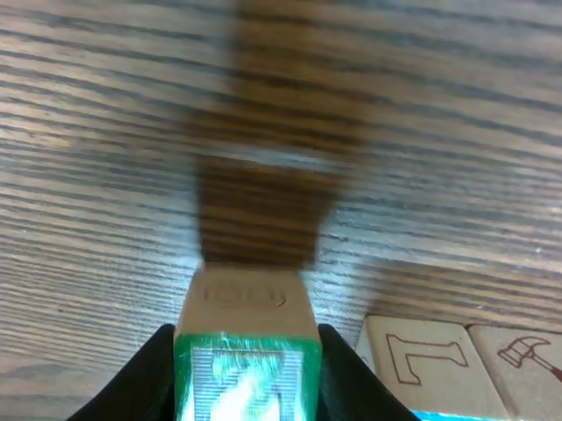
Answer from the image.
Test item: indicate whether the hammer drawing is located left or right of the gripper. Right
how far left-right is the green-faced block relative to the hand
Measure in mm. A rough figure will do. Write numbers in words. Two millimetres to the right
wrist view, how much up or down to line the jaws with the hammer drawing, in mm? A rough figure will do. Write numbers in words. Nine millimetres down
